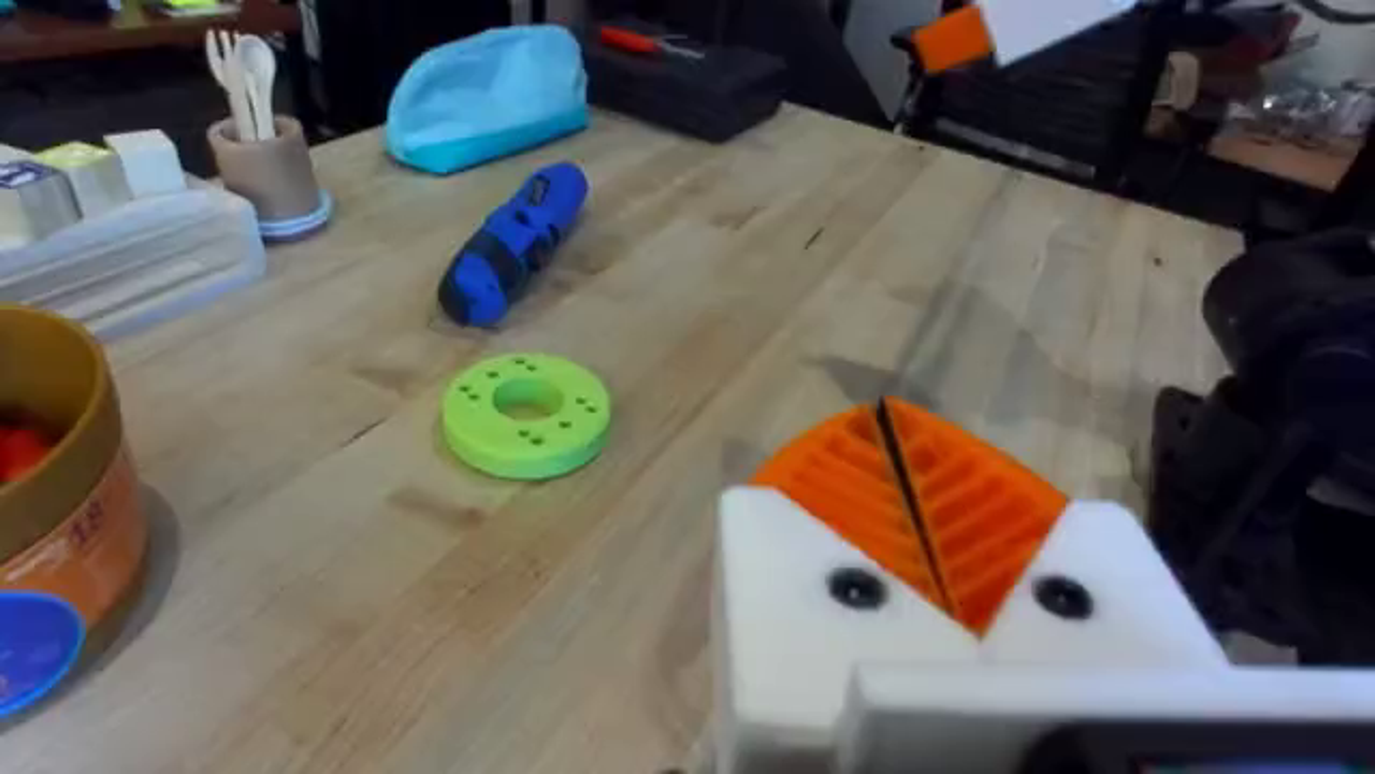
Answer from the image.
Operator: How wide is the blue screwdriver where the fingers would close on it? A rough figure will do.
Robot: About 5 centimeters.
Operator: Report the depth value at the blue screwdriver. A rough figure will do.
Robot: About 52 centimeters.
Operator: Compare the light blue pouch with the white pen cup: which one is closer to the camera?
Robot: The white pen cup.
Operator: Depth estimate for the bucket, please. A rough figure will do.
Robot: About 25 centimeters.
